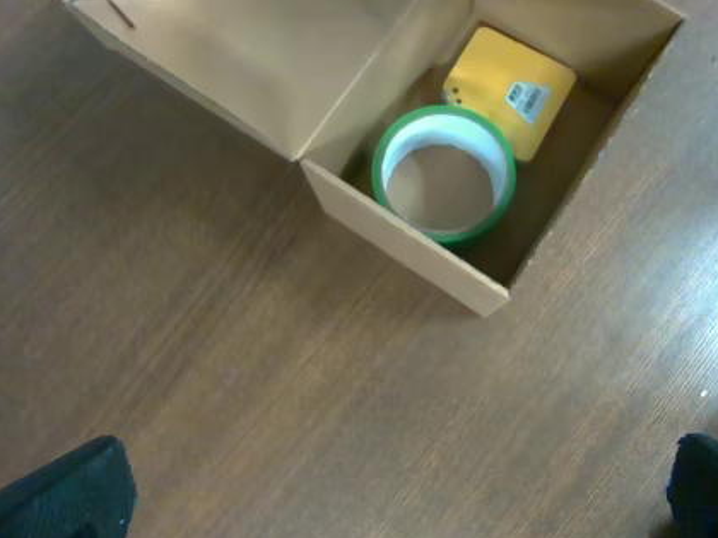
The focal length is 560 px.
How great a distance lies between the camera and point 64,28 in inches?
17.40

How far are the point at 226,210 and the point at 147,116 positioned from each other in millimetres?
96

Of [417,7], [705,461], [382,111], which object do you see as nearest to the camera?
[705,461]

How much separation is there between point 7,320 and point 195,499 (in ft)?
0.60

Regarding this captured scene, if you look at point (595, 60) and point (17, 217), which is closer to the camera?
point (595, 60)

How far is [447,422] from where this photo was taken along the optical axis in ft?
1.20

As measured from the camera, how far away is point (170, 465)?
0.38 meters

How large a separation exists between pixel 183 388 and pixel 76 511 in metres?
0.32

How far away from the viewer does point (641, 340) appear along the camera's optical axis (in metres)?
0.36

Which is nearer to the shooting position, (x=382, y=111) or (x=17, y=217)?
(x=382, y=111)

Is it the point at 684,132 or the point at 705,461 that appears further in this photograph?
the point at 684,132

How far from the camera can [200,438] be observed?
1.243ft

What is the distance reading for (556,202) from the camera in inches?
14.99

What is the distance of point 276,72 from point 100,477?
0.855 ft

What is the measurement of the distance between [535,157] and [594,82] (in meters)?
0.07

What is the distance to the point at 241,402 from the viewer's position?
0.38 meters

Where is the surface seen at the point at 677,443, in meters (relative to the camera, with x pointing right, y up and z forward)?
(0.210, -0.115, 0.347)

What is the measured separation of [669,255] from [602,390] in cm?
10.6

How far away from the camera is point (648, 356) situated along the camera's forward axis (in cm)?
35.8

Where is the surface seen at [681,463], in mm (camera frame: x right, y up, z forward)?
(55, -33, 89)

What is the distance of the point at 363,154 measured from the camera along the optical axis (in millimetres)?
398

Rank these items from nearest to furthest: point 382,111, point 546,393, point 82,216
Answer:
point 546,393
point 382,111
point 82,216

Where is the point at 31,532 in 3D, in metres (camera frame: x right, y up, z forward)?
(-0.042, -0.034, 0.074)
